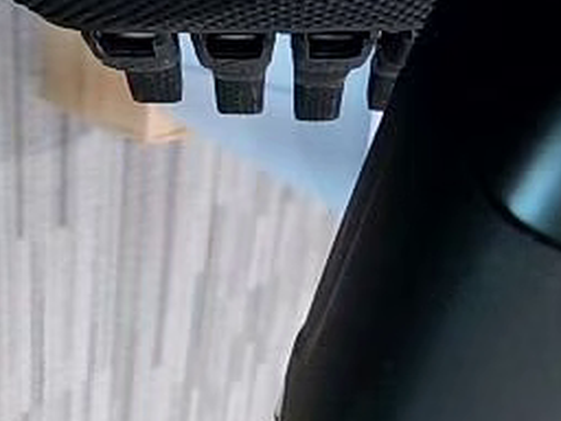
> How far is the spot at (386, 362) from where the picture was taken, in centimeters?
6.2
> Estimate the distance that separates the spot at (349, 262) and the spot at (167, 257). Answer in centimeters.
104.1
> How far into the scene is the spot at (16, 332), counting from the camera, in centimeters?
88.4
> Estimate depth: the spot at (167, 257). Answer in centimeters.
108.6
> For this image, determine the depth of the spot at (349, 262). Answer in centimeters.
6.6
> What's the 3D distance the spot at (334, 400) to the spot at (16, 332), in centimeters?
89.9
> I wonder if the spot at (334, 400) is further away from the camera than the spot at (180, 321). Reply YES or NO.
NO
